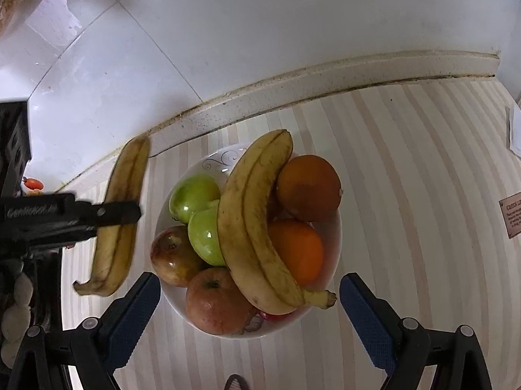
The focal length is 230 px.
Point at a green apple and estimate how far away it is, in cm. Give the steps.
Location: (195, 191)
Endpoints: (170, 213), (213, 178)
Size in the image = √((213 − 170)² + (213 − 178)²) = 55 px
Real size ≈ 6.1 cm
Depth = focal length × real size ÷ size in the image = 230 × 6.1 ÷ 55 = 25.5 cm
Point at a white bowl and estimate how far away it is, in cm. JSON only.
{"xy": [218, 164], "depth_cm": 27.5}
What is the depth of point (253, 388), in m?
0.20
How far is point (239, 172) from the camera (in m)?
0.17
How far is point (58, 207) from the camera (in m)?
0.10
